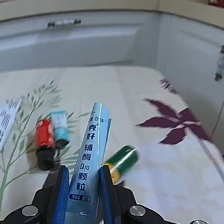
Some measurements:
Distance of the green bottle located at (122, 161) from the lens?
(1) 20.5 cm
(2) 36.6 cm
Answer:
1
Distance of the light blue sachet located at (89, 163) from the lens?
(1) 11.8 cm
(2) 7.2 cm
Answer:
1
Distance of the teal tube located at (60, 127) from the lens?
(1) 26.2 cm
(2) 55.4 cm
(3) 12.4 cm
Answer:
1
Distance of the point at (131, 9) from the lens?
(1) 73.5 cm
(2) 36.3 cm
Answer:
1
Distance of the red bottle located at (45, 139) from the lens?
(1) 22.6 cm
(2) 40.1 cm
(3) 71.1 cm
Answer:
1
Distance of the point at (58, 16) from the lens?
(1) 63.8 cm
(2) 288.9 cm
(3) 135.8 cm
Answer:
1
